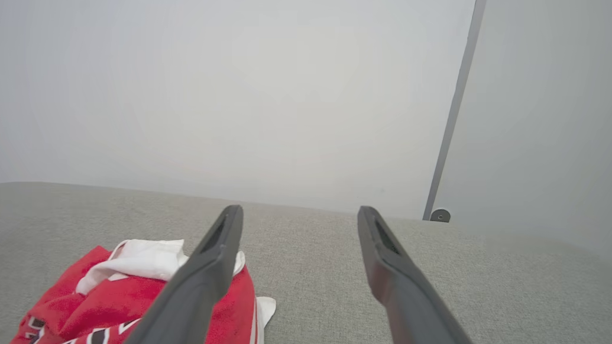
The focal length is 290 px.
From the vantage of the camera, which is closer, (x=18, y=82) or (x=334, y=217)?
(x=334, y=217)

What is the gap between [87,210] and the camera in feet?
1.387

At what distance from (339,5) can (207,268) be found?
55.8 cm

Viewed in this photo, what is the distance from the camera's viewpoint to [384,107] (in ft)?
1.926

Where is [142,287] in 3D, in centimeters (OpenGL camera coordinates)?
(-10.3, -7.3, -17.9)

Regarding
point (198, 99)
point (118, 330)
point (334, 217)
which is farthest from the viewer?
point (198, 99)

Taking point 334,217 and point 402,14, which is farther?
point 402,14

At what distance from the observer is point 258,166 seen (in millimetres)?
669

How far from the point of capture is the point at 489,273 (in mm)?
338

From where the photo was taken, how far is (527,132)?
581mm

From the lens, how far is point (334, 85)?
579mm

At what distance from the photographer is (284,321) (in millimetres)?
257

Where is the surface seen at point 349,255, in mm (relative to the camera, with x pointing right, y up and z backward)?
(50, -98, -345)

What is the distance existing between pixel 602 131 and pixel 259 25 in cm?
70.3

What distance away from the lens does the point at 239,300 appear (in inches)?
7.71

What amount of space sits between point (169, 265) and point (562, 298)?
386 millimetres

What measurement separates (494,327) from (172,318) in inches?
12.02
